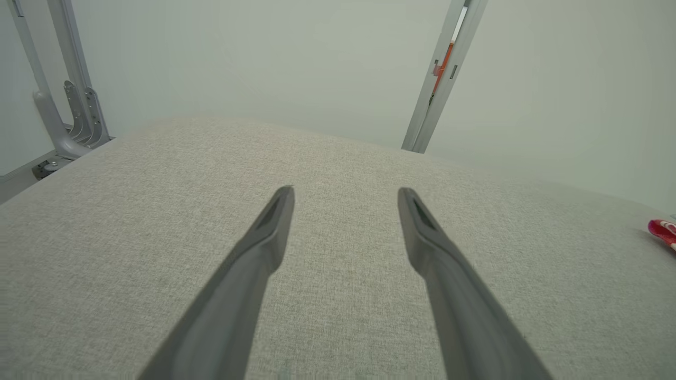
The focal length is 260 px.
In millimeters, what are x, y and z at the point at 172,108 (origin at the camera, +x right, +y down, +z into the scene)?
(-503, -221, 764)

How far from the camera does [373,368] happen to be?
168mm

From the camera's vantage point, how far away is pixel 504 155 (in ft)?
2.52

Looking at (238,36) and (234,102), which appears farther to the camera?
(234,102)

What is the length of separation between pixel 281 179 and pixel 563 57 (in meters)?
0.77

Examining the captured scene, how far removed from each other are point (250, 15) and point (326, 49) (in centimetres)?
20.2

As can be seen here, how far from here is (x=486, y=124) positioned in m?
0.72

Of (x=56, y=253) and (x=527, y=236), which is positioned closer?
(x=56, y=253)

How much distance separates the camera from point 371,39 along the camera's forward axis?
0.63 meters

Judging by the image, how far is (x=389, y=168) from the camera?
386 mm

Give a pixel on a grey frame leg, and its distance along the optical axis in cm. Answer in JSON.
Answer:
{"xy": [54, 122], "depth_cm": 65.5}

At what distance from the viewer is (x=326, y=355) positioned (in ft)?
0.55

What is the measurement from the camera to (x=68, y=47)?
2.183 ft

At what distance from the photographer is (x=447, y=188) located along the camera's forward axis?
1.192 ft

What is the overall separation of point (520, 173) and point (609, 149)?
0.847ft

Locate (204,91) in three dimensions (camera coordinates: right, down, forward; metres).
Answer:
(-0.389, -0.261, 0.731)

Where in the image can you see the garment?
(663, 230)

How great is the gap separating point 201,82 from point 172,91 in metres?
0.10

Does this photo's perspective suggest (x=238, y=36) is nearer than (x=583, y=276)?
No
